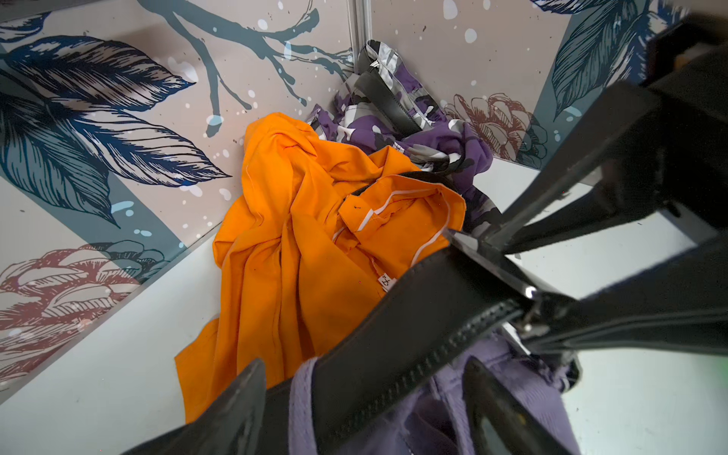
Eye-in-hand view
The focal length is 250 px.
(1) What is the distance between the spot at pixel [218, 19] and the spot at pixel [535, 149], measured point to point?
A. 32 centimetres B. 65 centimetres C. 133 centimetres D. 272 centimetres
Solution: B
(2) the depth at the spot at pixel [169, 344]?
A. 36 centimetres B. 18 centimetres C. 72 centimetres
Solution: A
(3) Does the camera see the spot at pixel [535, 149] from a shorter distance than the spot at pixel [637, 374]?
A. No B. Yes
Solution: A
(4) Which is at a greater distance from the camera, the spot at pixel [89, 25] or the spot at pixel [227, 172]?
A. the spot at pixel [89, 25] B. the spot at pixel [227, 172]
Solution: B
